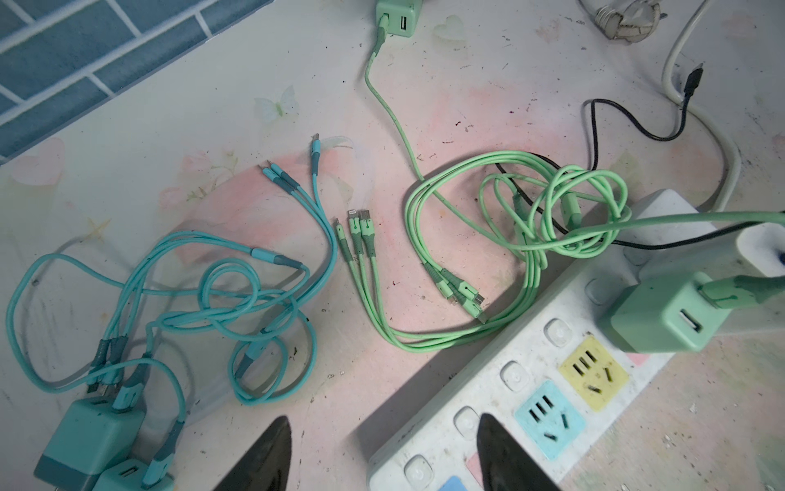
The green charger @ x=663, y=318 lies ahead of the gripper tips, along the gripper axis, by 6 cm.
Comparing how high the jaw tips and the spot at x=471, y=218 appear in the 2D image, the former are lower.
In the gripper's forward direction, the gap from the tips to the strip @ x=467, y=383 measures 7 cm.
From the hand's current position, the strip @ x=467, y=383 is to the right.
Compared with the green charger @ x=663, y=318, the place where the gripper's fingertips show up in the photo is lower.
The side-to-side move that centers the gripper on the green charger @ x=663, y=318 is 15 cm right.
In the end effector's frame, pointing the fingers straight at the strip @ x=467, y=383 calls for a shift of 6 cm right and 6 cm down.
